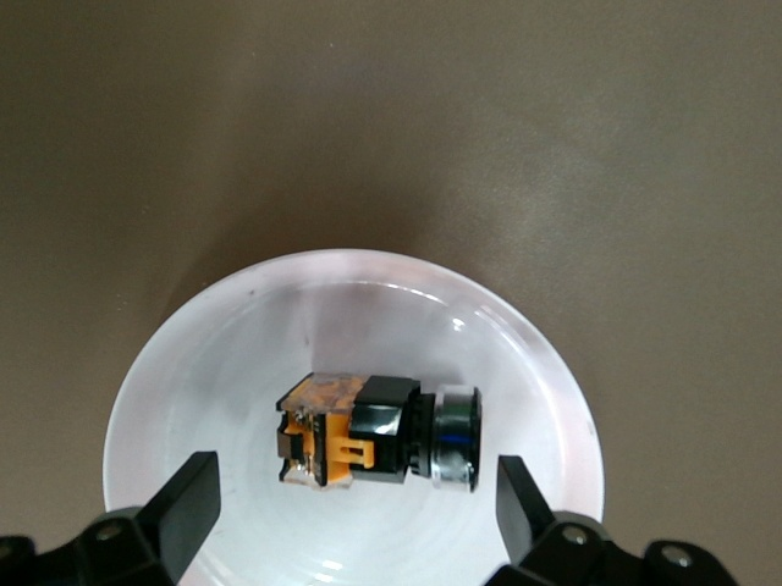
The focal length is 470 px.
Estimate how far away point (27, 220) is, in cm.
18.2
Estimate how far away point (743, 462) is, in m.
0.188
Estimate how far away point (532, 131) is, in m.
0.171
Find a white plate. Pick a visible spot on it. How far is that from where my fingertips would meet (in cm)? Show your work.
Where the fingertips would meet: pixel (362, 467), depth ≈ 16.4 cm
White plate: pixel (364, 311), depth ≈ 18.0 cm
Forward = object depth - fingertip depth = 18.0 - 16.4 = 1.6 cm
Right of the fingertips ≈ 0.0 cm
Down from the fingertips ≈ -5.3 cm
Straight-line distance = √(forward² + right² + down²) = √(1.6² + 0.0² + (-5.3)²) = 5.5 cm
